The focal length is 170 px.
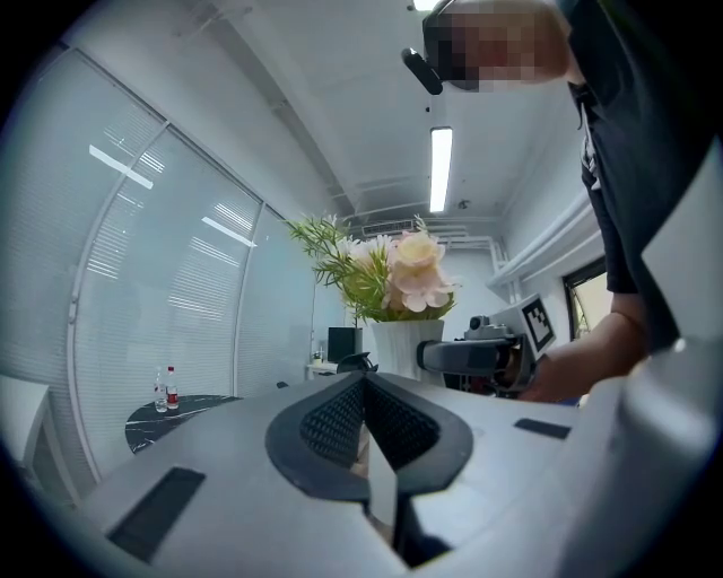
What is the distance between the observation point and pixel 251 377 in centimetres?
123.0

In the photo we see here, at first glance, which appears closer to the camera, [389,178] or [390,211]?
[389,178]

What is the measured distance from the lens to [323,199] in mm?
2630

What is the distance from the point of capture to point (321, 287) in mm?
2509

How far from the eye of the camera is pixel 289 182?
6.024ft

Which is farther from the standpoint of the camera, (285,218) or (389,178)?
(389,178)

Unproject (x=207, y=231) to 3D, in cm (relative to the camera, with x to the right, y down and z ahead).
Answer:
(-113.3, -41.3, 95.7)

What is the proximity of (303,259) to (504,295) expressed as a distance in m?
3.544

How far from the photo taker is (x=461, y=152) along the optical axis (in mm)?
1761

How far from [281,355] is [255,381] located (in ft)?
1.294

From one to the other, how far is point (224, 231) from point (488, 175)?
339.2 centimetres

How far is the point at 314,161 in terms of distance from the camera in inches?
88.27

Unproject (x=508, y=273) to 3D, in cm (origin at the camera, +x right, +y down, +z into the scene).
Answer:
(222.5, -22.5, 213.3)

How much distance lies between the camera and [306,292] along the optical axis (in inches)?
84.39

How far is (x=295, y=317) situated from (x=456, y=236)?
291.7cm

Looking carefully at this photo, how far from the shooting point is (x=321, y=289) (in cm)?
250.5

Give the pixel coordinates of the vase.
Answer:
(403, 344)

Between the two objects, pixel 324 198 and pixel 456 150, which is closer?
pixel 456 150
